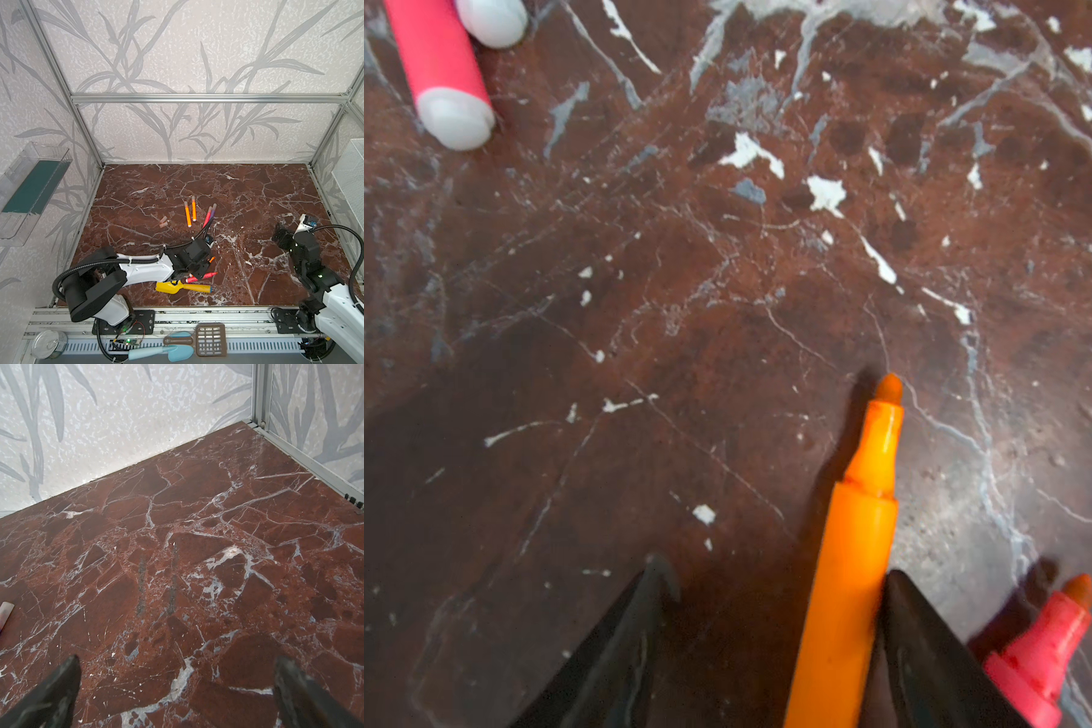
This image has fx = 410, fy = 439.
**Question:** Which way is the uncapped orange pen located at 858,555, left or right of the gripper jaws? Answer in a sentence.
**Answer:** Horizontally, the uncapped orange pen located at 858,555 is offset from the gripper to the right.

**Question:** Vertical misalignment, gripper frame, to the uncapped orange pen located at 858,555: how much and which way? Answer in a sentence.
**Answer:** Seen from the wrist camera, the uncapped orange pen located at 858,555 sits off the gripper axis vertically, at 1.2 centimetres up.

